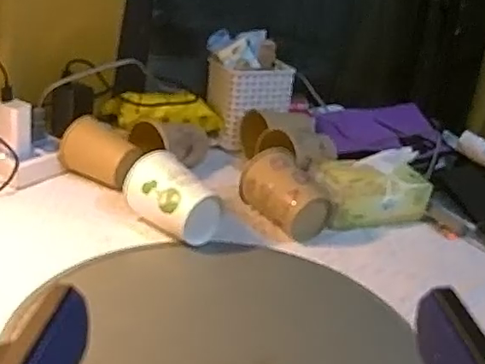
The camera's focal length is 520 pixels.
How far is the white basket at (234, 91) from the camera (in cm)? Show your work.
True size ≈ 11.3 cm
Edges: (209, 102), (289, 108)
Size in the image = √((289 - 209)² + (108 - 102)²) = 80 px
Depth = focal length × true size / size in the image = 520 × 11.3 / 80 = 73.5 cm
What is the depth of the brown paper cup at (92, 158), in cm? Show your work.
True size ≈ 6.2 cm
Edges: (83, 175), (111, 129)
Size in the image = √((111 - 83)² + (175 - 129)²) = 54 px
Depth = focal length × true size / size in the image = 520 × 6.2 / 54 = 59.7 cm
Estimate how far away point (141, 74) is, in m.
0.711
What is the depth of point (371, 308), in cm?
42.6
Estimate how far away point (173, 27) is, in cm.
80.6
